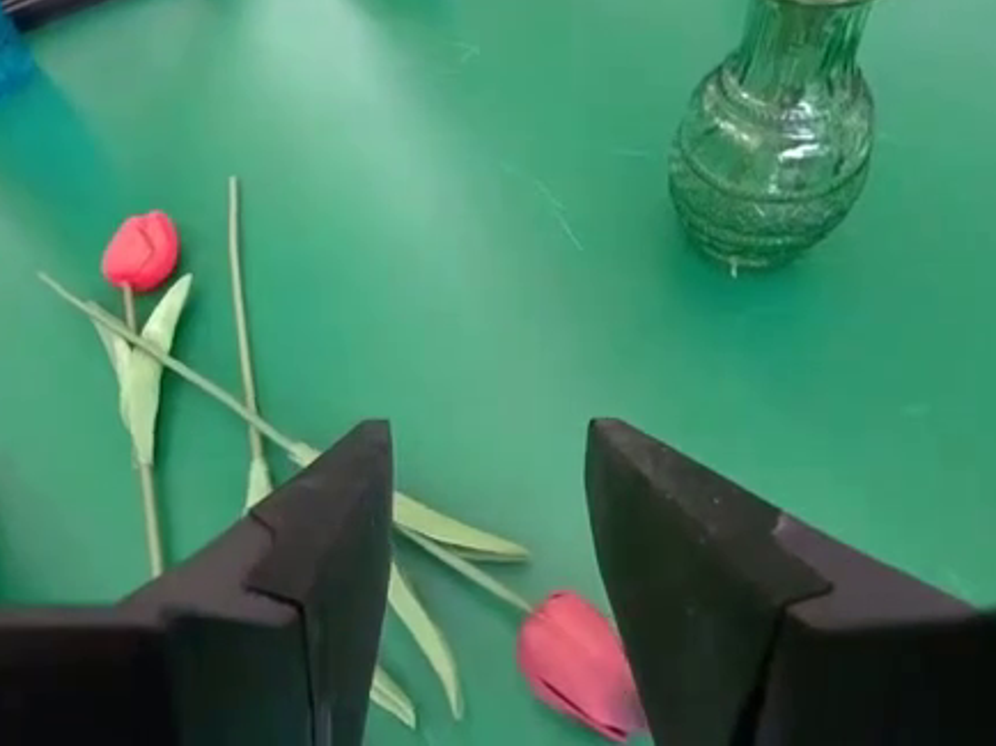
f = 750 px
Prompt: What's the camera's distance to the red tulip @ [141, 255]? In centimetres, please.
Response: 37.3

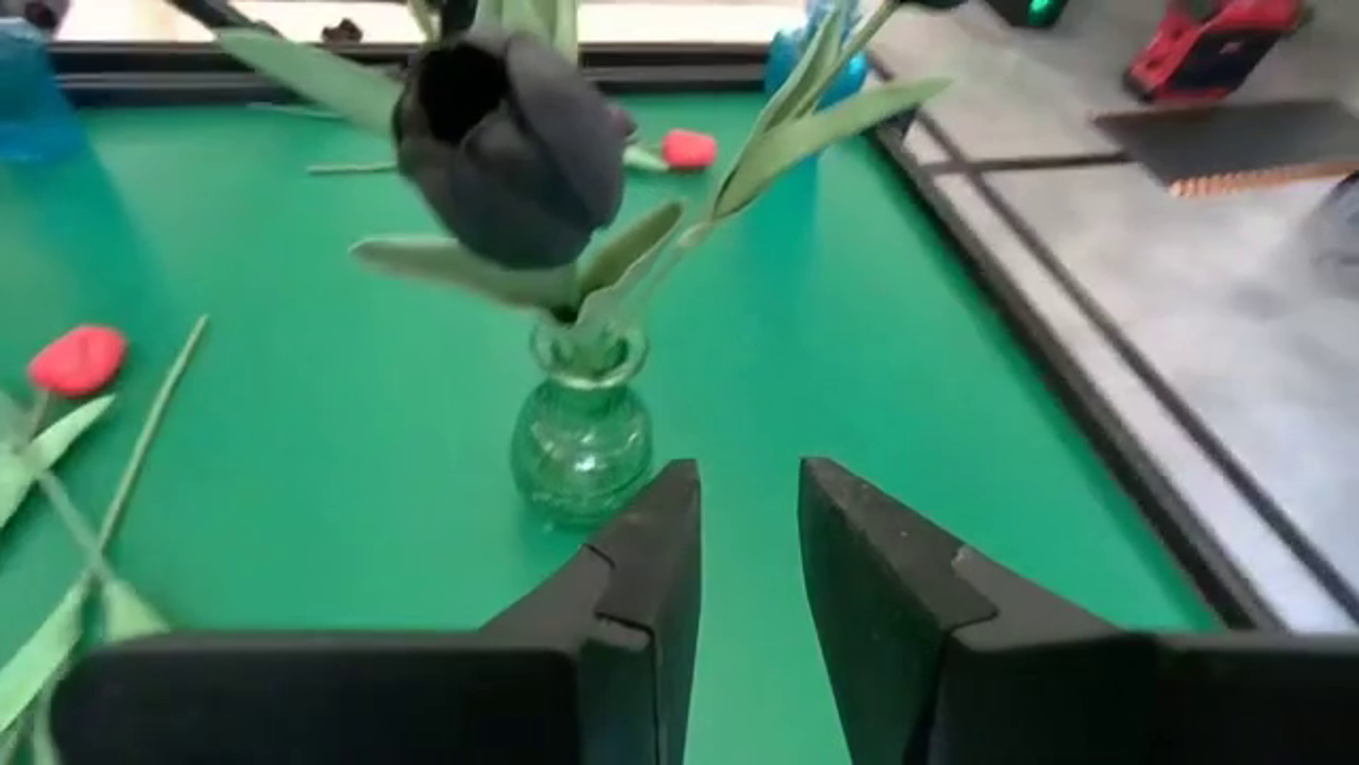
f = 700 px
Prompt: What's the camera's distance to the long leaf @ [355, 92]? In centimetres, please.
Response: 19.1

